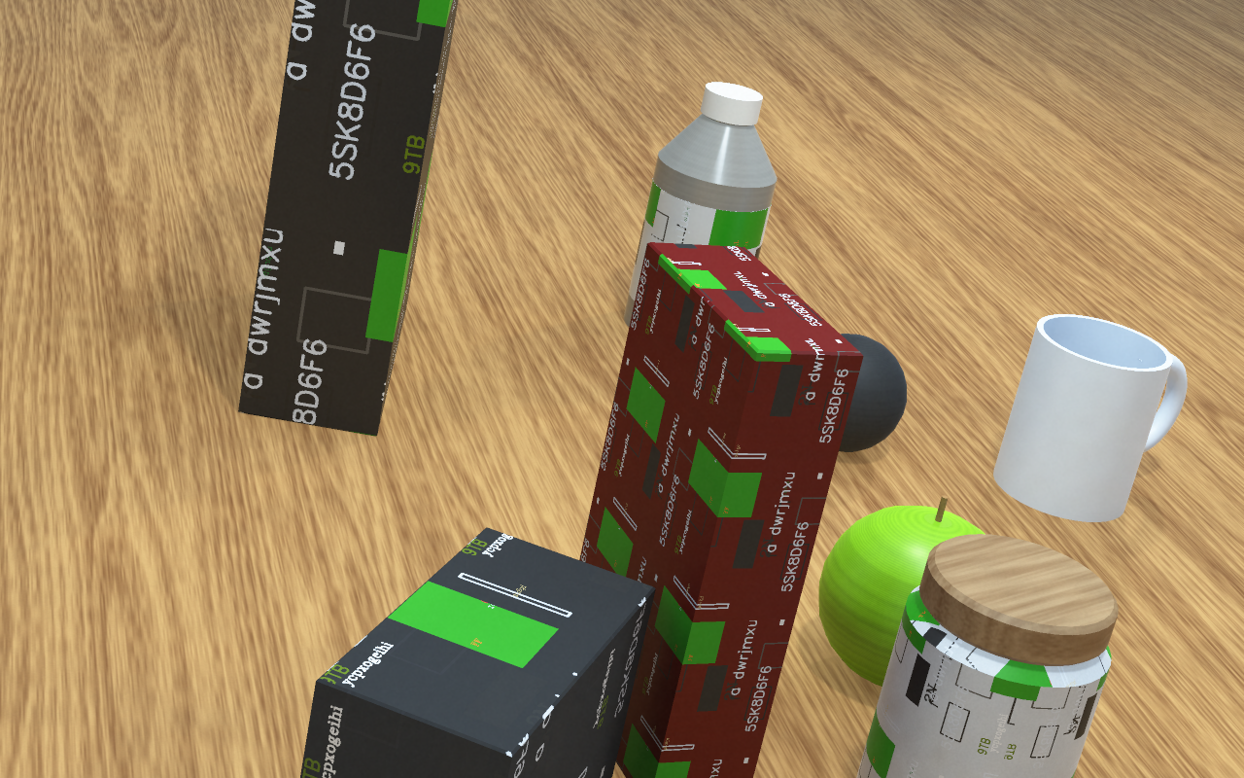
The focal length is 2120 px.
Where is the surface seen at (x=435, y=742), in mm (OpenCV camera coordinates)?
(-53, 100, 598)

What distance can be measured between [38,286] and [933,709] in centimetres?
51.9

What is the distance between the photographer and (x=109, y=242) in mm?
1082

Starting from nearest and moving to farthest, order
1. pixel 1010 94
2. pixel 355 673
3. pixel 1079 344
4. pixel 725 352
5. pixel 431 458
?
pixel 355 673 → pixel 725 352 → pixel 431 458 → pixel 1079 344 → pixel 1010 94

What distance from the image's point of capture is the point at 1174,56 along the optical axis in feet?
6.78

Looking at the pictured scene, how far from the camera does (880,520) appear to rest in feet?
2.64

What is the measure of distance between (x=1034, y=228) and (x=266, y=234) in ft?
2.26

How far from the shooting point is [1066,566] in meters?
0.72

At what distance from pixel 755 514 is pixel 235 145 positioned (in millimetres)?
676

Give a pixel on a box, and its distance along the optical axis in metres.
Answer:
[715,496], 0.669 metres

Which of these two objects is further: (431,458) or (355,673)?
(431,458)

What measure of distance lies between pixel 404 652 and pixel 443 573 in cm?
5.3

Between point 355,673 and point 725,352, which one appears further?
point 725,352

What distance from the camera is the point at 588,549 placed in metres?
0.76

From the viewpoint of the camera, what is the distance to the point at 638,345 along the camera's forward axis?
0.72 m

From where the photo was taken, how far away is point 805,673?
818 millimetres

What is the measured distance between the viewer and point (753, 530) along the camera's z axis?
0.68 m

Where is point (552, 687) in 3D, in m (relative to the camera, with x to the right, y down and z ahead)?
(-0.021, 0.088, 0.626)
